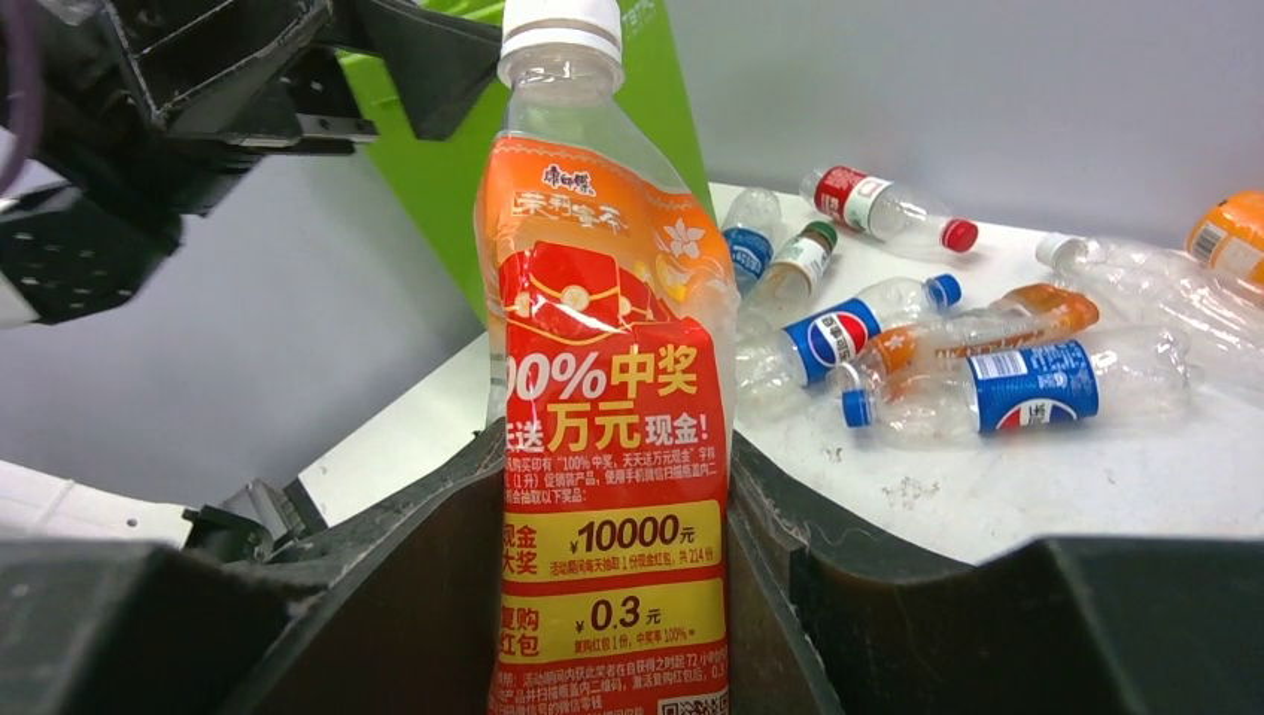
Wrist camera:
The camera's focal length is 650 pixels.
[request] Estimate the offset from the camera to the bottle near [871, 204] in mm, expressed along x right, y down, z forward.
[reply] [263, -164, 696]
